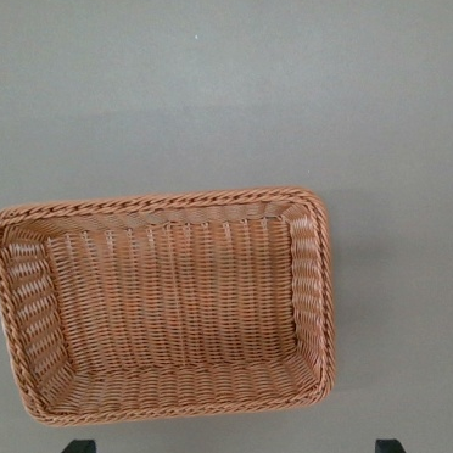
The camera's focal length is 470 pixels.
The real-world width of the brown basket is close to 24.2 centimeters.
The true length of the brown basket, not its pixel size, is 34.4 centimeters.
